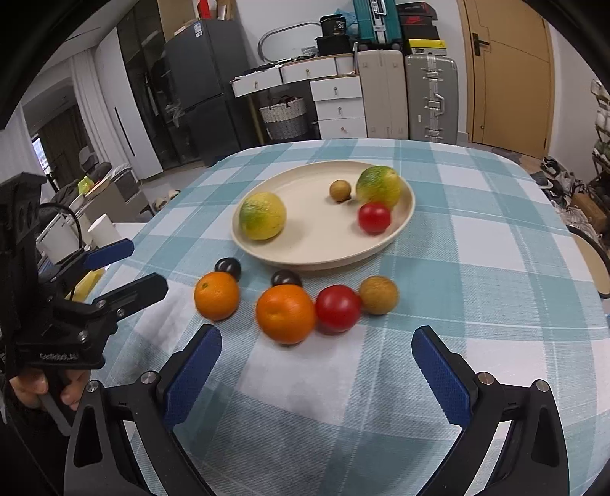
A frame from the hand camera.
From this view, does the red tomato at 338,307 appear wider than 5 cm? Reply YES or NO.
NO.
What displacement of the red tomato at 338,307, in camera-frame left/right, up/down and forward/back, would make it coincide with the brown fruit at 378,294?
Right 3.0 cm, up 0.8 cm and forward 0.4 cm.
